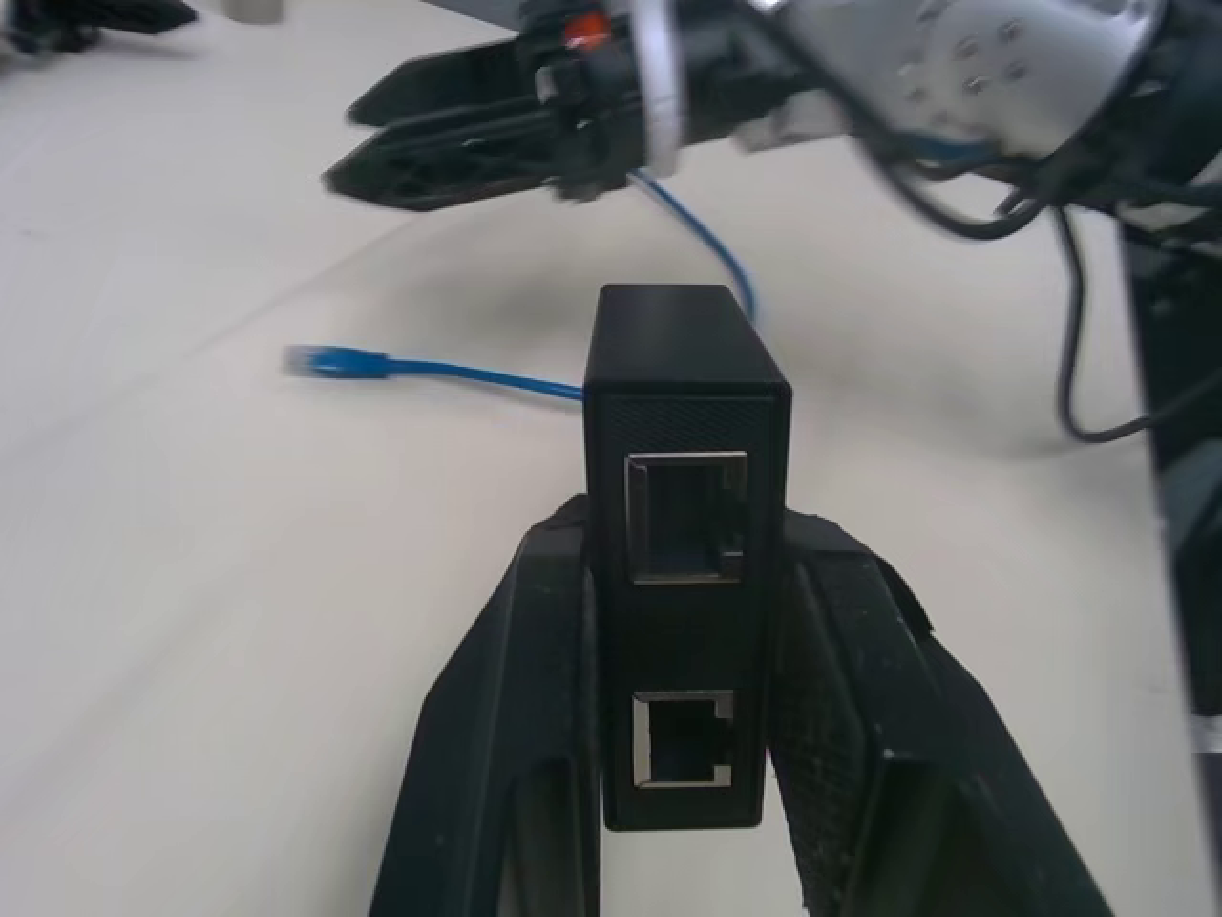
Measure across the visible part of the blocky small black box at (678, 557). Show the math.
True span ≈ 1.9 cm
Edge pixels: (590, 557), (779, 557)
Span in pixels = 779 - 590 = 189 px
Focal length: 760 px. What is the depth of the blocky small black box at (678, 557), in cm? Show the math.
Depth = focal length × true span / span in pixels = 760 × 1.9 / 189 = 7.6 cm
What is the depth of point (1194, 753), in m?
0.247
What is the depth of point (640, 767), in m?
0.083
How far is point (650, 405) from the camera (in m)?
0.075
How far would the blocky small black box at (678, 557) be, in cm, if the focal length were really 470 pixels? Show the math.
Depth = focal length × true span / span in pixels = 470 × 1.9 / 189 = 4.7 cm
